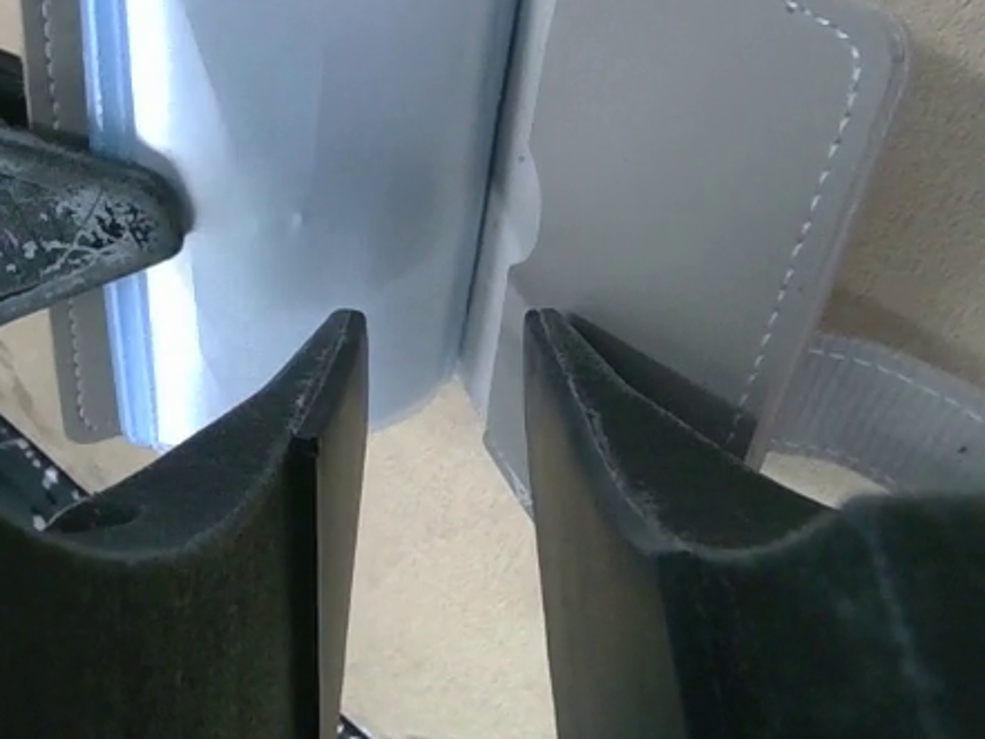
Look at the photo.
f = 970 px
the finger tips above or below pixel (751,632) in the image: Above.
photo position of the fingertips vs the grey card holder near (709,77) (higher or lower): Lower.
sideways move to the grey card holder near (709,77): Right by 0.03 m.
